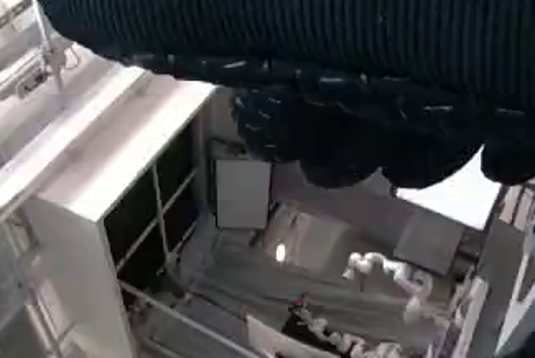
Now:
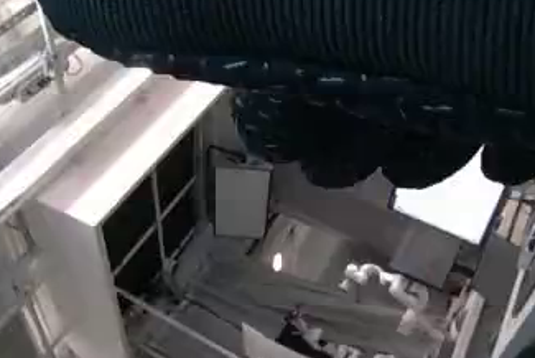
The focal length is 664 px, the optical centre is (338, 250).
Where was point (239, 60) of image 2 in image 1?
on the gripper
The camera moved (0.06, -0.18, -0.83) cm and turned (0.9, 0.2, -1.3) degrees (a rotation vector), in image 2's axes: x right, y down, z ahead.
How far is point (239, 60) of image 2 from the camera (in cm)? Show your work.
In image 1: it moves with the camera, so can't triangulate
Depth by eye ≈ 7.7 cm
